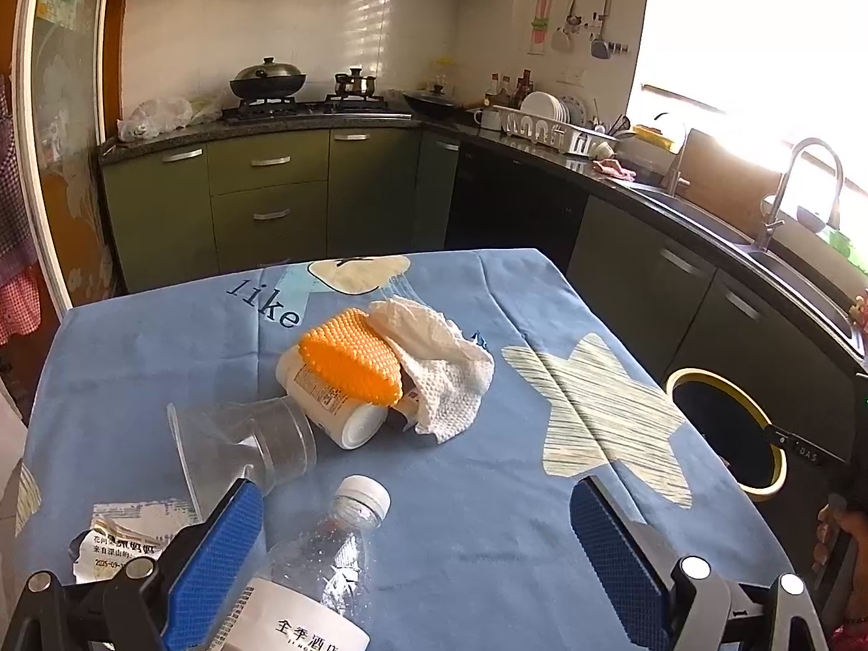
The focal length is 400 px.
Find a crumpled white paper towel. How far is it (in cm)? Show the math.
Position in the image: (442, 365)
Edge pixels: (416, 301), (461, 432)
Span in pixels = √((461 − 416)² + (432 − 301)²) = 139 px
Actual span ≈ 10.7 cm
Depth = focal length × actual span / span in pixels = 400 × 10.7 / 139 = 30.8 cm
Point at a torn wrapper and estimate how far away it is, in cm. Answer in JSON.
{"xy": [116, 541], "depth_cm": 17.4}
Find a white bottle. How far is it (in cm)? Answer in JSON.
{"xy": [331, 397], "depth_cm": 25.9}
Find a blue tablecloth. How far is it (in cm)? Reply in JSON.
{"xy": [481, 567], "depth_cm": 22.3}
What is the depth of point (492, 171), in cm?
117.0
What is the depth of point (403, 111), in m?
1.492
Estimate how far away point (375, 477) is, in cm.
26.6
